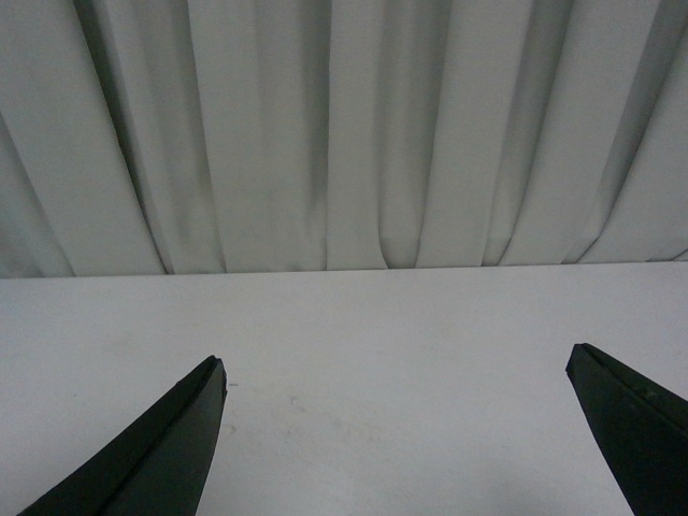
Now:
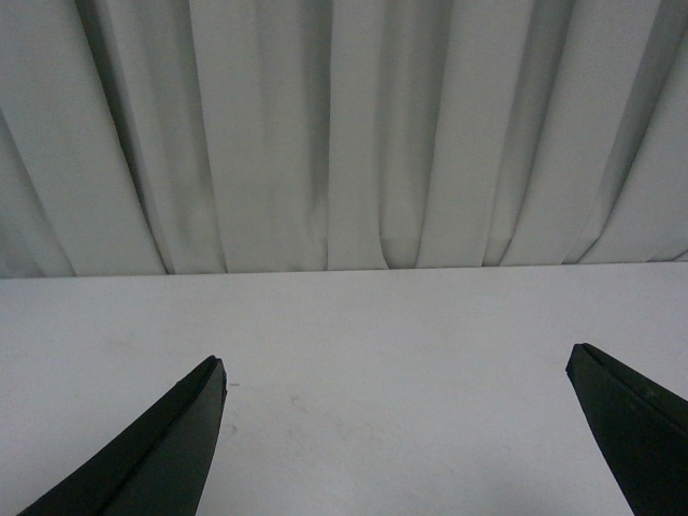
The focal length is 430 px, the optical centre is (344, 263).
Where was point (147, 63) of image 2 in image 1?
[146, 64]
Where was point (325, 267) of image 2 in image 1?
[324, 266]
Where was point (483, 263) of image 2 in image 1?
[482, 263]
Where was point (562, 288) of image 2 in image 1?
[562, 288]
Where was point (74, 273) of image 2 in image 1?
[73, 273]
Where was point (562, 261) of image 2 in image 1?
[562, 261]
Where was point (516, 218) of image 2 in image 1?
[515, 218]
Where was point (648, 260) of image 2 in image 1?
[648, 260]
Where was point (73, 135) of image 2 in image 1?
[72, 136]
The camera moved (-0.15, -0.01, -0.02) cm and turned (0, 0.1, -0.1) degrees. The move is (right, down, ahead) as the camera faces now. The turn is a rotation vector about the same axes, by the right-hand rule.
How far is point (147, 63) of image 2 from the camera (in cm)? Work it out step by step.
Same point in image 1: (146, 64)
Lens distortion: small
With the camera's turn undone = (146, 64) rotated by (0, -0.1, 0.1) degrees = (145, 63)
Shift in x = 145 - 147 = -2 px, too small to triangulate
Depth by eye ~ 44.1 cm
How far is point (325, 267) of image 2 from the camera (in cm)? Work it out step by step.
Same point in image 1: (324, 266)
Lens distortion: small
With the camera's turn undone = (324, 266) rotated by (0, -0.1, 0.1) degrees = (323, 266)
Shift in x = 323 - 325 = -2 px, too small to triangulate
Depth by eye ~ 60.9 cm
